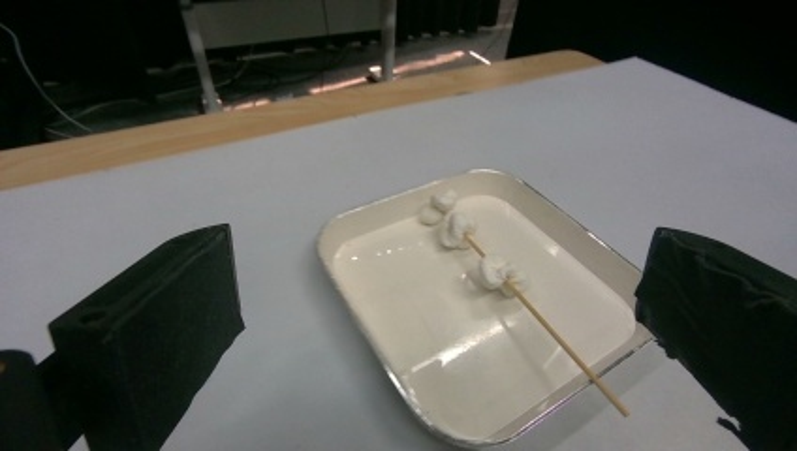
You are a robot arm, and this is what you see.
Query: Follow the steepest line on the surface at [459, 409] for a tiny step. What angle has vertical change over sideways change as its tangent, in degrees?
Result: 2
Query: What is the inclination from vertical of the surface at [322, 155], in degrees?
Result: 90
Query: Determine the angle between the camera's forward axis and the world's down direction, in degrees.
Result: 47
